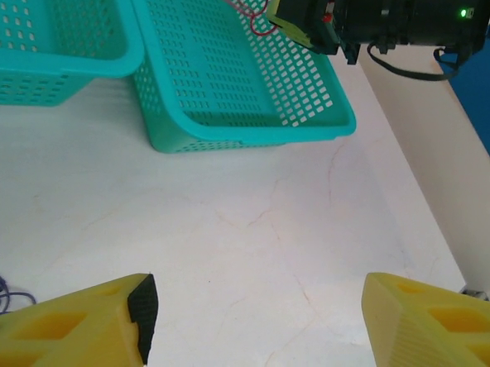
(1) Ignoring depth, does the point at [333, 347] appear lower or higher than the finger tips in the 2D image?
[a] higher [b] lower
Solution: [b]
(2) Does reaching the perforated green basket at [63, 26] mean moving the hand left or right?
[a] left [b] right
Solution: [a]
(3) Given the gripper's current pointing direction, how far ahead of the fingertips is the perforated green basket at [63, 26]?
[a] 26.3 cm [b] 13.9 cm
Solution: [a]
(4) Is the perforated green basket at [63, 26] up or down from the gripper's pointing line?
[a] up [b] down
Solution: [a]
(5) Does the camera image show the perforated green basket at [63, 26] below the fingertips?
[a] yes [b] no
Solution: [b]
